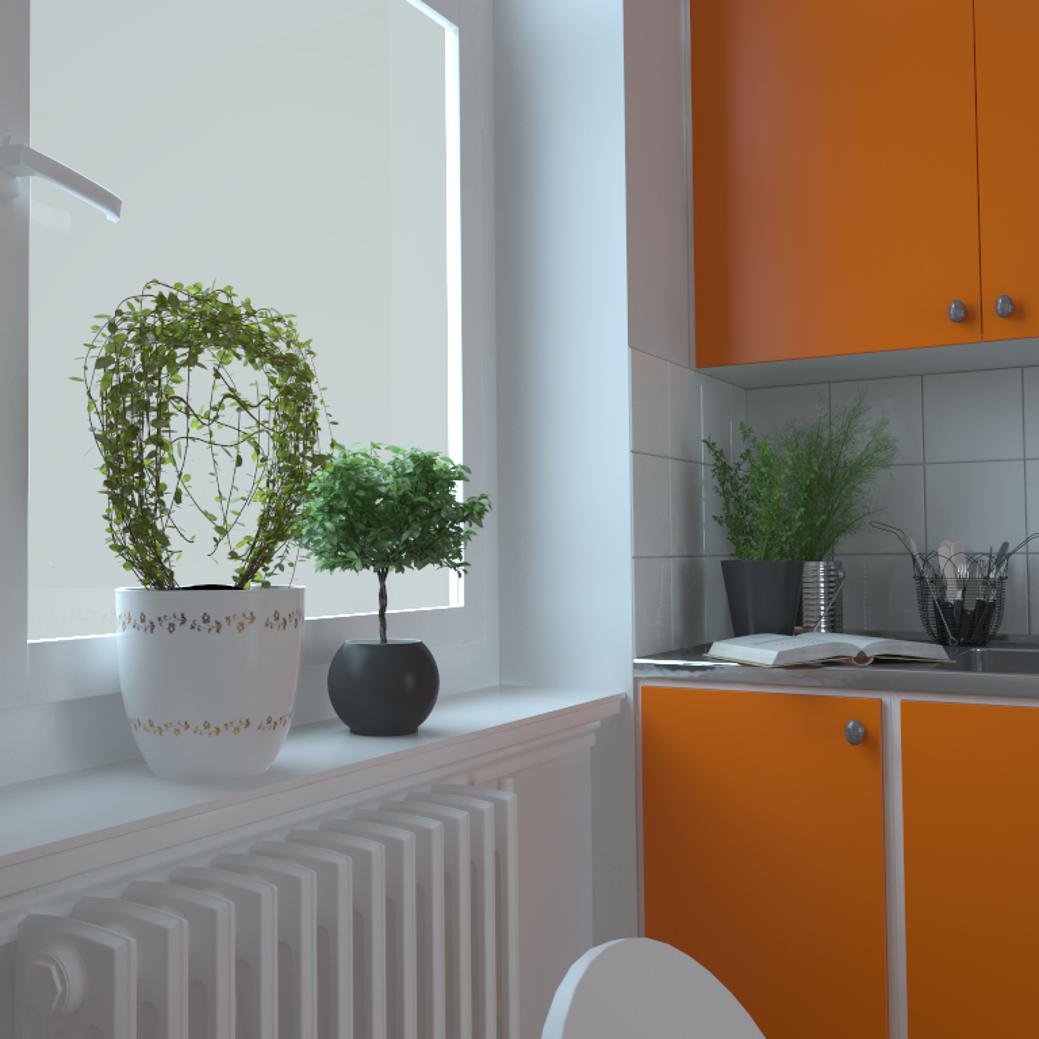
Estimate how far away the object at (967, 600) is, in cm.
235.2
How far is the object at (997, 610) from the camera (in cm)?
231.3
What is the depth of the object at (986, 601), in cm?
230.0
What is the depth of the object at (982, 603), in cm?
233.0
